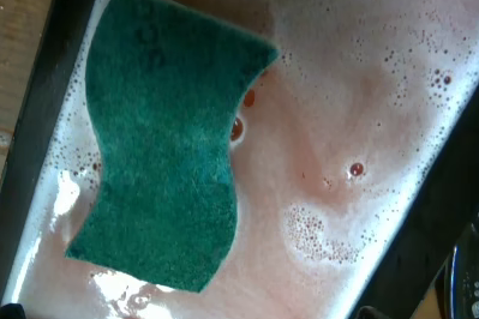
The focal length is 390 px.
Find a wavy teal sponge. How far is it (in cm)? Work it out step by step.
Pixel: (175, 64)
Edges: (130, 274), (193, 10)
Apparent size = √((193 − 130)² + (274 − 10)²) = 271 px
Real size ≈ 11.9 cm
Distance from the camera = focal length × real size ÷ apparent size = 390 × 11.9 ÷ 271 = 17.1 cm
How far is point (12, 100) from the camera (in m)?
0.177
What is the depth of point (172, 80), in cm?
15.8
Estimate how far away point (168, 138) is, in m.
0.165
